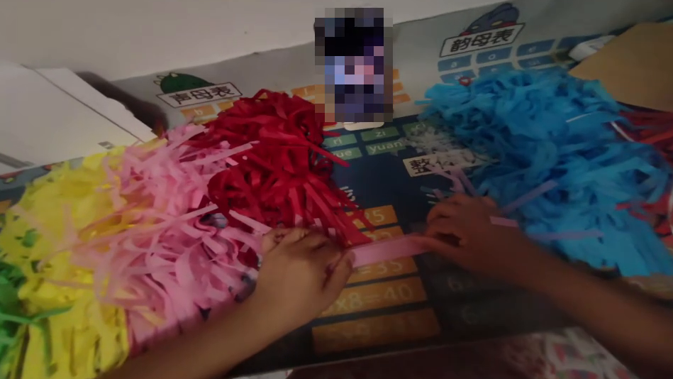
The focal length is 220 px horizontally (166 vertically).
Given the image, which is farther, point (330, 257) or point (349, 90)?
point (349, 90)

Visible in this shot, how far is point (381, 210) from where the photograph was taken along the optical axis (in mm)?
314

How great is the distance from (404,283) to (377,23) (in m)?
0.402

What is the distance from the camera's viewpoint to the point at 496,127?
11.90 inches

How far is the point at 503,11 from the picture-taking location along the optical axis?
10.68 inches

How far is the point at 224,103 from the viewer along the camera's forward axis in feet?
1.281

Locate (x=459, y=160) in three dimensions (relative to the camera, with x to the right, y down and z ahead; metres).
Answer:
(0.180, -0.056, 0.319)

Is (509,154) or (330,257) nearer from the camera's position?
(330,257)

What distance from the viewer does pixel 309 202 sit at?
0.315 m

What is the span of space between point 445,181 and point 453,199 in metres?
0.045

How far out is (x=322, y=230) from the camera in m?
0.305

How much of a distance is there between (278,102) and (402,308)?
40.5 cm

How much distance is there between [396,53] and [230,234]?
0.451m

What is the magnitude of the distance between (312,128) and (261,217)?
0.197 metres

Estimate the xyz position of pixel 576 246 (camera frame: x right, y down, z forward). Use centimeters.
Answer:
(27.9, 8.7, 26.9)

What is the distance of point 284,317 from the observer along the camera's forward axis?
0.236 metres

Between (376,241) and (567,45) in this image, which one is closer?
(376,241)

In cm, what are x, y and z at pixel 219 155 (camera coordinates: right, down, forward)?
(-17.3, -6.8, 33.0)

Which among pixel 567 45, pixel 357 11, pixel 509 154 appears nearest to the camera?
pixel 357 11

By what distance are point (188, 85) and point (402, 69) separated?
36.6cm

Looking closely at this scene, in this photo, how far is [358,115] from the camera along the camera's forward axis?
1.222 ft

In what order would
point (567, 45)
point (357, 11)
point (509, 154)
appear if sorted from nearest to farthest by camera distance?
point (357, 11) → point (509, 154) → point (567, 45)

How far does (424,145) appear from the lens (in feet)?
1.079
